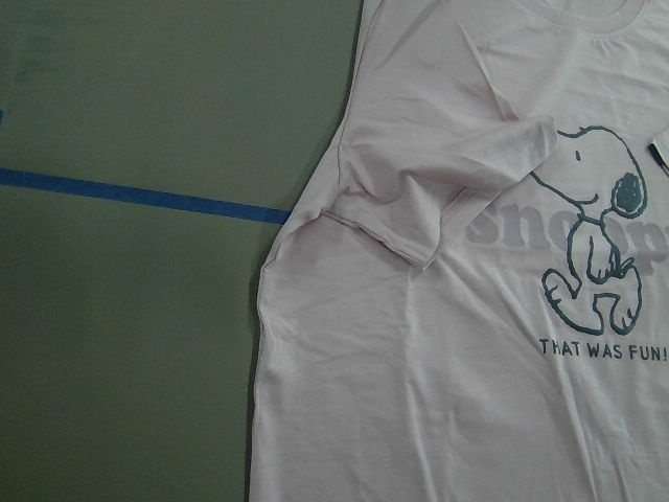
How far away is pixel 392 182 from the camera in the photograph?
34.3 cm

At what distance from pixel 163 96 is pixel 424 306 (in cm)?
22.5

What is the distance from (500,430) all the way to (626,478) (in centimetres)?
10.1

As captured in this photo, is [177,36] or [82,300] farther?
[177,36]

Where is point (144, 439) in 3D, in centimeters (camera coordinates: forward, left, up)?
(27.4, 10.7, -10.5)

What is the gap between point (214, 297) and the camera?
0.301 meters

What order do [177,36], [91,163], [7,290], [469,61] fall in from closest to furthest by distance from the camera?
[7,290] → [91,163] → [177,36] → [469,61]

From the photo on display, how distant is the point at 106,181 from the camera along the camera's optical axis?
303 millimetres

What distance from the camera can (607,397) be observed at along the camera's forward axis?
34.4 centimetres

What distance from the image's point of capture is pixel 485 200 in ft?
1.173

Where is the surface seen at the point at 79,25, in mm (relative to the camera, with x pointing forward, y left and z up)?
(323, 170, 153)

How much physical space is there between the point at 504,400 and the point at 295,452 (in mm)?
143

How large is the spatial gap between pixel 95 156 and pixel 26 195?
4.6 cm

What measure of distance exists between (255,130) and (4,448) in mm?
237

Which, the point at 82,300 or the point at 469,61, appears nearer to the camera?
the point at 82,300

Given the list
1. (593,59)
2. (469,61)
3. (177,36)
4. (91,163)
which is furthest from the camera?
(593,59)

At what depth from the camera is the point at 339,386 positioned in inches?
11.91

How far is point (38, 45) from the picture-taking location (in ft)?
1.029

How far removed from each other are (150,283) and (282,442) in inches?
4.88

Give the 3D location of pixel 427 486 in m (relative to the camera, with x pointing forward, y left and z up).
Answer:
(0.300, -0.057, -0.144)

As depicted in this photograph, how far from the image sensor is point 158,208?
306mm

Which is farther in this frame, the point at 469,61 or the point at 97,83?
the point at 469,61

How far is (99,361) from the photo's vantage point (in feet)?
0.913
